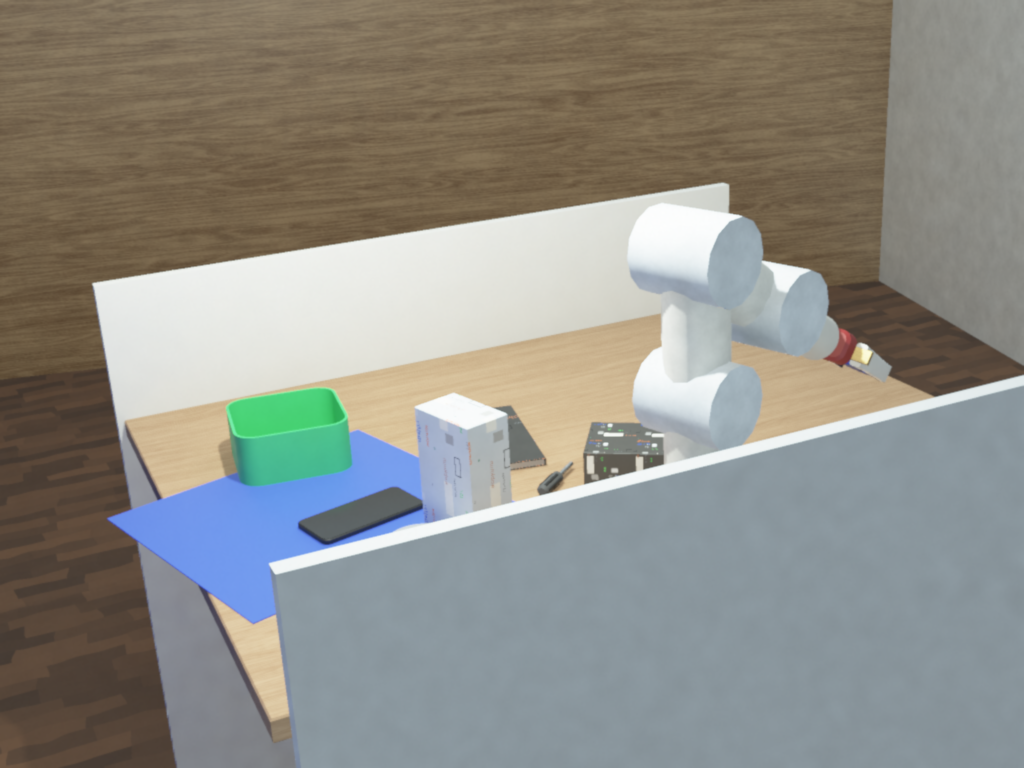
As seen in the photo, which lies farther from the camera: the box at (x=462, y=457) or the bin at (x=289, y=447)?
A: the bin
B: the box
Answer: A
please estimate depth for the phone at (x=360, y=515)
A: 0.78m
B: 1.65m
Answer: B
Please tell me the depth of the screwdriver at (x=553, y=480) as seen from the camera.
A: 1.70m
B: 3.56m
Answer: A
